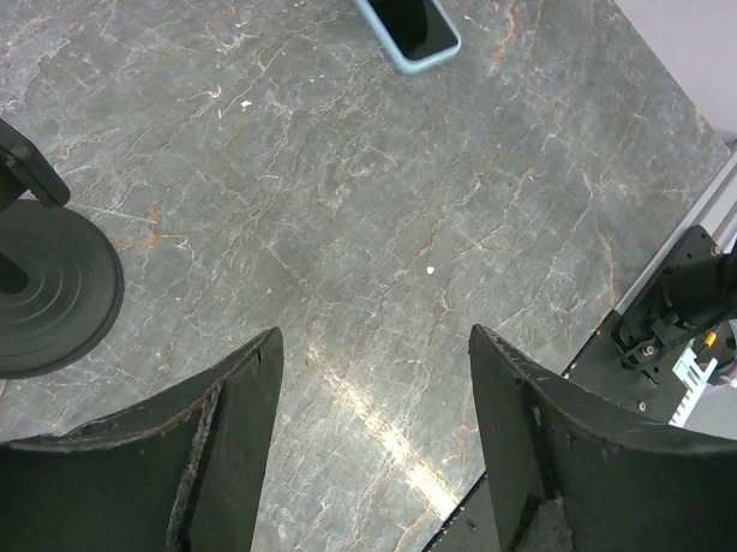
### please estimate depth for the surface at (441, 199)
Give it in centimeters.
42.2 centimeters

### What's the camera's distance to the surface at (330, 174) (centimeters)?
39.1 centimeters

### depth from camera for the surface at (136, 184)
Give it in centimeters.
33.9 centimeters

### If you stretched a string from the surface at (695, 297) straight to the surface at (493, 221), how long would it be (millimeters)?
206 millimeters

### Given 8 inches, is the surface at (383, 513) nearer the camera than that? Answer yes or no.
no

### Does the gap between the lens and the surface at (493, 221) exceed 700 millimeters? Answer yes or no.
no

